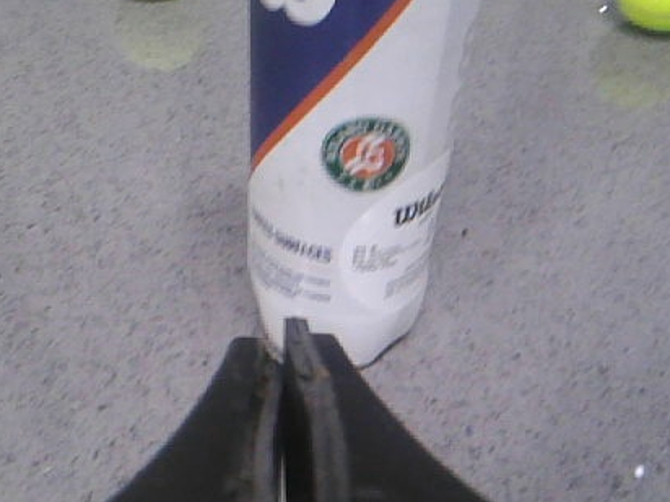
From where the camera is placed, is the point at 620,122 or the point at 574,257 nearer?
the point at 574,257

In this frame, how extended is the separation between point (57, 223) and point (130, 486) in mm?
322

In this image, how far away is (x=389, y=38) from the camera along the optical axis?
0.21 m

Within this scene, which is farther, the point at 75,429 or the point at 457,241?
the point at 457,241

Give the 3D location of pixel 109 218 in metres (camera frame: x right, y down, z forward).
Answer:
(-0.109, -0.016, 0.381)

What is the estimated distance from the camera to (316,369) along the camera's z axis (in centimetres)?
10.0

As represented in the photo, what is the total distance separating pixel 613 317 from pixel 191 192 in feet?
0.67

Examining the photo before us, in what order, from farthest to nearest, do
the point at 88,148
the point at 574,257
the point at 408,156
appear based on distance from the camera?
the point at 88,148 > the point at 574,257 > the point at 408,156

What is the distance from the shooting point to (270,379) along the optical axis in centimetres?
9.9

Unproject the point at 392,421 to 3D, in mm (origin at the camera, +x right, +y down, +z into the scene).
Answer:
(6, 18, 87)

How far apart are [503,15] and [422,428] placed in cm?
35.6

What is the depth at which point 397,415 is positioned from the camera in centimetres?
30.7

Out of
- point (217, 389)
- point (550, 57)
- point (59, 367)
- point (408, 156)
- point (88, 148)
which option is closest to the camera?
point (217, 389)

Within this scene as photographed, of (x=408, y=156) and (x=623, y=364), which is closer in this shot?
(x=408, y=156)

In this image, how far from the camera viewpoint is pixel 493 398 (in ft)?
1.04

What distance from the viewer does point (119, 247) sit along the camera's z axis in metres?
0.37

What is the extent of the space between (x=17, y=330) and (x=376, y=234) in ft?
0.53

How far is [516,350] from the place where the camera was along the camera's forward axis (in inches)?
13.29

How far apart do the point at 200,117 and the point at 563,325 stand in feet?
0.74

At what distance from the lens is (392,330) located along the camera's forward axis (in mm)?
313

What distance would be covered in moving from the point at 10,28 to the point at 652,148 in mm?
398

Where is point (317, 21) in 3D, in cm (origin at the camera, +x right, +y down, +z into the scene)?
(-0.4, -6.1, 21.0)

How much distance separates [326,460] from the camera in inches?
3.12
